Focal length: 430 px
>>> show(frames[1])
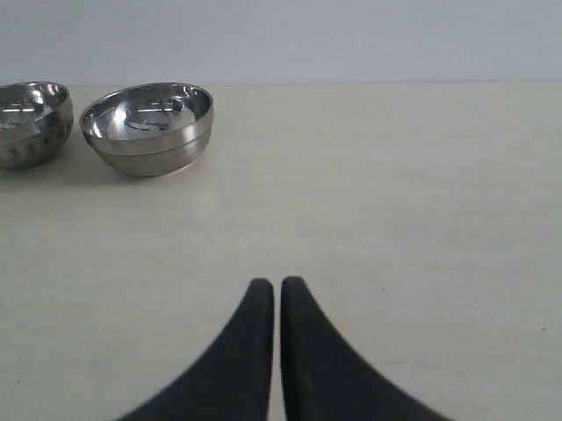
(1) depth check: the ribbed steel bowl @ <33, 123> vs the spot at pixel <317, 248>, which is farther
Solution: The ribbed steel bowl @ <33, 123>.
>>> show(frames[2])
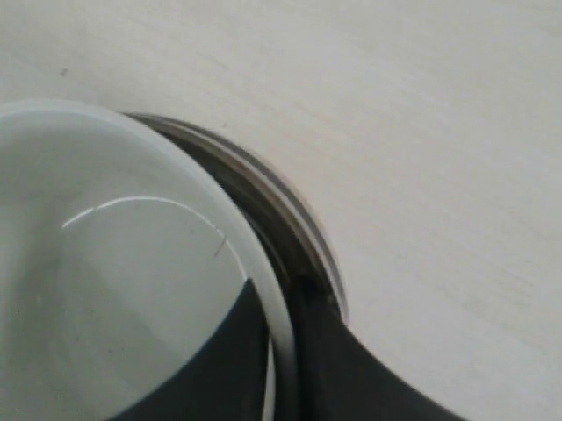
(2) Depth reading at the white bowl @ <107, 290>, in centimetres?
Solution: 15.9 cm.
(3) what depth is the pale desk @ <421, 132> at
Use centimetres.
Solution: 18.2 cm.
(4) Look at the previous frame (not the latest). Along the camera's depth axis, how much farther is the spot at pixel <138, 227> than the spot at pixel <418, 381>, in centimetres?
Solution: 13.0 cm.
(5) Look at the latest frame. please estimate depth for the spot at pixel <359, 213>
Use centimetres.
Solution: 18.8 cm.
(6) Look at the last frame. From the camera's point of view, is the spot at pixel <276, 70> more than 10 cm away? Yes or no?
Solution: Yes.
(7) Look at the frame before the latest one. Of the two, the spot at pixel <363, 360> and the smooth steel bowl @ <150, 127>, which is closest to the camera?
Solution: The spot at pixel <363, 360>.
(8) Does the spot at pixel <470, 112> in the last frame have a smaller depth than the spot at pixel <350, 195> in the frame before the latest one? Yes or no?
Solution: Yes.
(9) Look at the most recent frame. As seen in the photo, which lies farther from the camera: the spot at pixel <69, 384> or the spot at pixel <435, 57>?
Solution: The spot at pixel <435, 57>.
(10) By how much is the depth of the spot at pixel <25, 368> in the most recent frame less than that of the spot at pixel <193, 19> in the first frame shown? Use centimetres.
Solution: 46.8 cm.
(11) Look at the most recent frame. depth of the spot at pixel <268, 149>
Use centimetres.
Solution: 19.2 cm.
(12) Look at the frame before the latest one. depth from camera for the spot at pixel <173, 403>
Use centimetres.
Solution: 6.3 cm.
